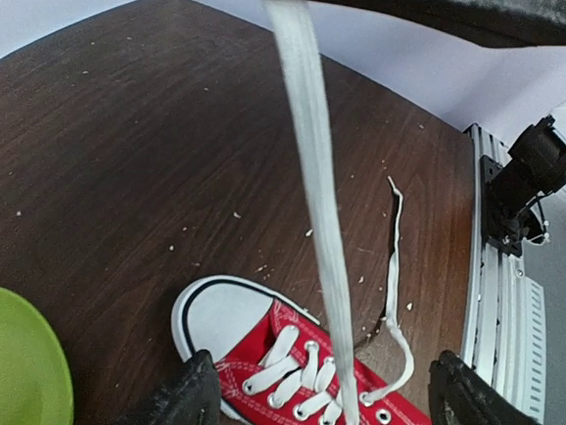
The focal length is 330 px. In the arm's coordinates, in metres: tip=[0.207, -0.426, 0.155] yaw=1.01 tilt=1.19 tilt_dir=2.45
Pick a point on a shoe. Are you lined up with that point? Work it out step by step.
Shoe: at (268, 346)
Going straight down, the gripper lands at: (269, 404)
Offset right in the picture ≈ -0.001 m
Offset up in the picture ≈ 0.038 m
Picture right, in the arm's axes = (cos(yaw), sin(yaw)) = (cos(1.01), sin(1.01)) = (0.532, 0.847)
Picture up, in the arm's axes = (-sin(yaw), cos(yaw)) = (-0.847, 0.532)
Move = offset right × picture right + offset up × picture up = -0.001 × (0.532, 0.847) + 0.038 × (-0.847, 0.532) = (-0.033, 0.019) m
Target = tip + move = (0.207, -0.426) + (-0.033, 0.019) = (0.174, -0.407) m
Length of the move = √((-0.033)² + 0.019²) = 0.038 m
Lined up (within 0.02 m)? 0.038 ≥ 0.02, so no
